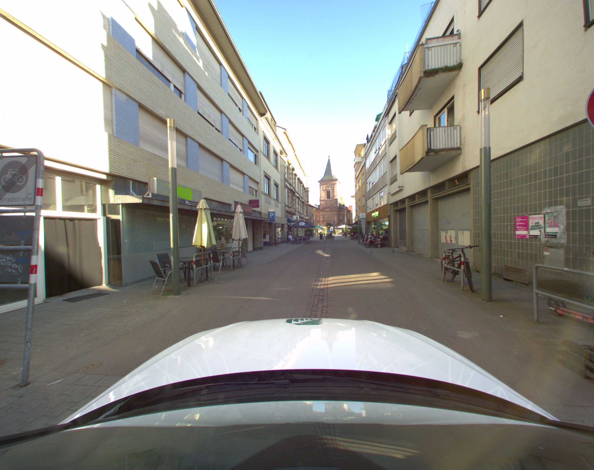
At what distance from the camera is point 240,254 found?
11061 mm

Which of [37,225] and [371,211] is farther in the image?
[371,211]

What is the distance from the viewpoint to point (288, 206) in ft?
110

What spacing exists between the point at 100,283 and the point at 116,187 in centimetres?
278

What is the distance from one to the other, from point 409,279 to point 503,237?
9.87 feet

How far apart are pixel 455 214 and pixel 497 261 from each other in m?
3.59

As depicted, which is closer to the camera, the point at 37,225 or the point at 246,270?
the point at 37,225

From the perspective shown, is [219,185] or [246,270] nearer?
[246,270]

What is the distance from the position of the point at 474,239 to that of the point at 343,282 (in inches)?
208

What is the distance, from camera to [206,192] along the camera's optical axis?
11.2 m

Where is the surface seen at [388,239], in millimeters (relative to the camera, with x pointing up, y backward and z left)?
(-473, -19244, -7562)

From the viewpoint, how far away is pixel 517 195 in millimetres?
6151

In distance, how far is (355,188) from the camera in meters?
44.3

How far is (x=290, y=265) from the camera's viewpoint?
33.9 ft

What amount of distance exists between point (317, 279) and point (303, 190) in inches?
1909

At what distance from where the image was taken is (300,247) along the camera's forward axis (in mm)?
21814

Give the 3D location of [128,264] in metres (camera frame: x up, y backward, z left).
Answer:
(-0.92, -6.77, 5.26)

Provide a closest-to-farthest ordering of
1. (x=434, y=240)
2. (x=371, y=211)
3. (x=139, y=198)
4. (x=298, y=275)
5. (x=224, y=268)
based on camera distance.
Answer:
(x=139, y=198), (x=298, y=275), (x=224, y=268), (x=434, y=240), (x=371, y=211)

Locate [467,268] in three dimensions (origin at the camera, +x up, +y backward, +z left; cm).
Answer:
(-88, -568, -424)

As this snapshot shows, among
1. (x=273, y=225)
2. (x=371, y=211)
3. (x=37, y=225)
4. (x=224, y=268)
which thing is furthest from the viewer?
(x=371, y=211)

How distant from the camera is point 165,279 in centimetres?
680

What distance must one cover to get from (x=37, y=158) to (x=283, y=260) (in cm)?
1032

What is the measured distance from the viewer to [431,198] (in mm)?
11582
